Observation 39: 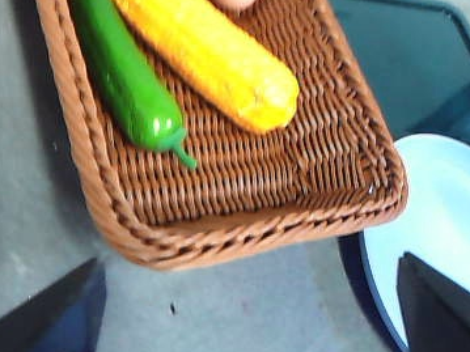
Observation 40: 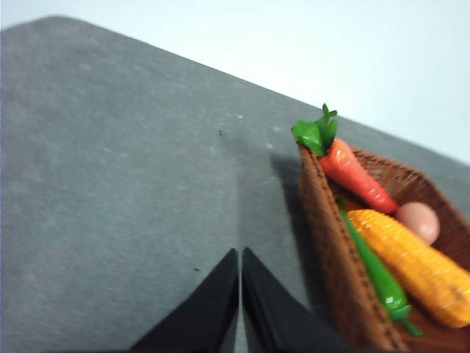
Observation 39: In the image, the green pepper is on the left.
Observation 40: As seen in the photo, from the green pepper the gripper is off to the left.
